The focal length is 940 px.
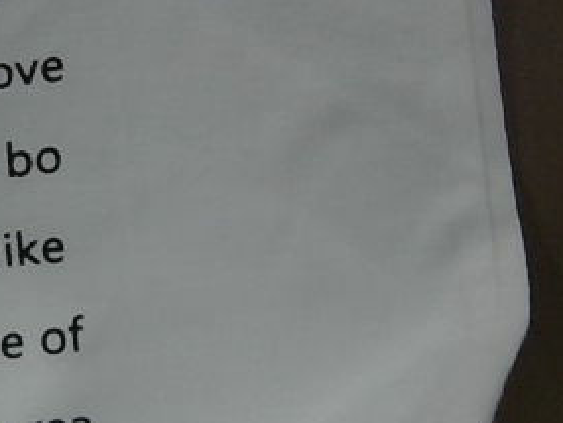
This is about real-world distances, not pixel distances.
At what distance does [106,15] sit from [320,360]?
97 millimetres

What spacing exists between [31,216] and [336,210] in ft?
0.241

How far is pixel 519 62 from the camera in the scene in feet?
0.738

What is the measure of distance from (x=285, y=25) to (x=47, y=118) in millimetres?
62

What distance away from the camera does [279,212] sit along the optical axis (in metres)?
0.223

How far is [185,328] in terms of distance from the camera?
0.223 meters

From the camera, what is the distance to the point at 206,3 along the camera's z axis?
0.226 meters

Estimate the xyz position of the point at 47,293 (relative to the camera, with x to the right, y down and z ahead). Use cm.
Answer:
(-5.7, 2.0, 22.4)

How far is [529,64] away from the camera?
0.738 ft

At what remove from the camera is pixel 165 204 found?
0.224 metres

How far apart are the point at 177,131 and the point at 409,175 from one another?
55mm

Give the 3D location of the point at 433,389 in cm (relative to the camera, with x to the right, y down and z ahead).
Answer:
(3.5, 4.1, 22.0)

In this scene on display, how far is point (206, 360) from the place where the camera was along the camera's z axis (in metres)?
0.223

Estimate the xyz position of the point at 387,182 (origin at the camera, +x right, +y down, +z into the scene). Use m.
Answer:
(0.024, -0.007, 0.223)

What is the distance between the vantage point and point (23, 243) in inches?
8.84

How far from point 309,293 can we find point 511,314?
0.045 metres

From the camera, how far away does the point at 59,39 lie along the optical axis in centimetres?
22.6

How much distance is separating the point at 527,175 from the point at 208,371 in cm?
8.7
